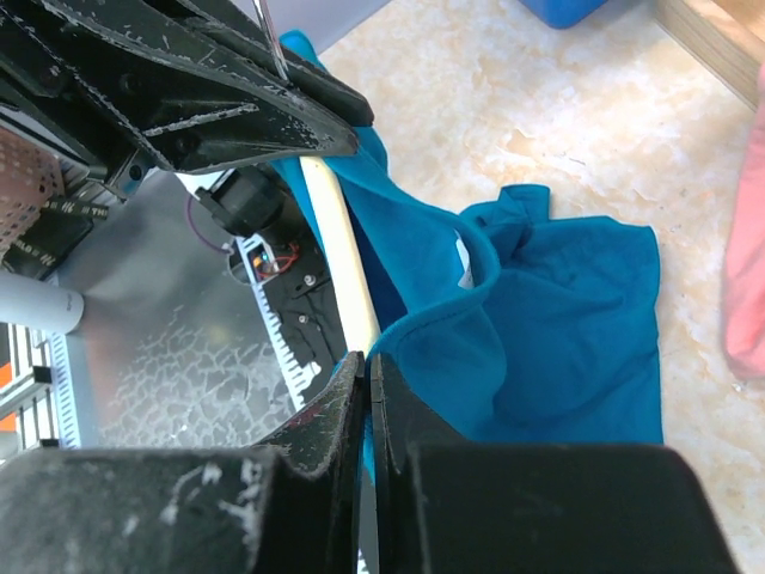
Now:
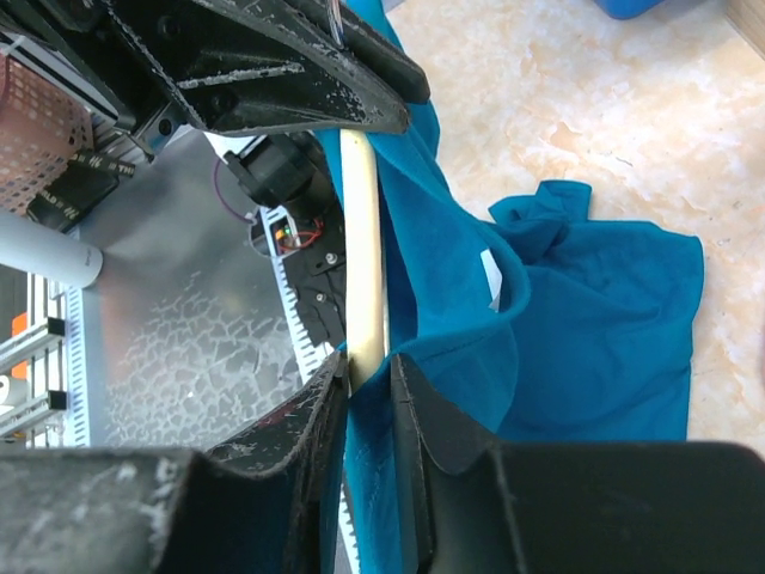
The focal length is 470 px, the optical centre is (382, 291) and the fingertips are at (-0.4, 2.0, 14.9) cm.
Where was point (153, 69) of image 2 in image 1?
[120, 122]
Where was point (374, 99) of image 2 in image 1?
[324, 128]
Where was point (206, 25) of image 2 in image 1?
[165, 79]
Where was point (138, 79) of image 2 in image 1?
[106, 133]
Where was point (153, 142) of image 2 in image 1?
[126, 188]
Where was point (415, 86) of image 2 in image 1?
[359, 112]
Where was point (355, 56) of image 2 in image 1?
[302, 92]
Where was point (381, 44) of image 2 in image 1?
[325, 79]
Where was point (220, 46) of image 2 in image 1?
[179, 95]
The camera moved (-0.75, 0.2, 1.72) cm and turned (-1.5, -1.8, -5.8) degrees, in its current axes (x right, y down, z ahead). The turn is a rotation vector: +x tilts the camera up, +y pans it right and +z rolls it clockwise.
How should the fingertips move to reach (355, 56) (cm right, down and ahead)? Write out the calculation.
Match in image 1: (302, 92)
Lens distortion: small
Corrected for the turn = (302, 92) rotated by (1.5, 1.8, 5.8) degrees = (337, 72)
Disparity in x = 337 − 355 = -18 px
Pixels from centre = 337 − 382 = -45 px
Depth = (focal length × move right − pixels from centre × move ahead) ÷ disparity = (470 × (-0.75) − (-45) × 1.72) ÷ (-18) = (-352.5 − (-77.4)) ÷ (-18) = -275.1 ÷ (-18) = 15.3 cm
Right of the camera = (x − centre x) × depth ÷ focal length = (355 − 382) × 15.3 ÷ 470 = -0.9 cm
Down from the camera = (y − centre y) × depth ÷ focal length = (56 − 291) × 15.3 ÷ 470 = -7.7 cm
From the fingertips = (right, down, depth) − fingertips = (-0.9, -7.7, 15.3) − (-0.4, 2.0, 14.9) = (-0.5, -9.7, 0.4) cm
If I closed now, would that point be between the fingertips? no
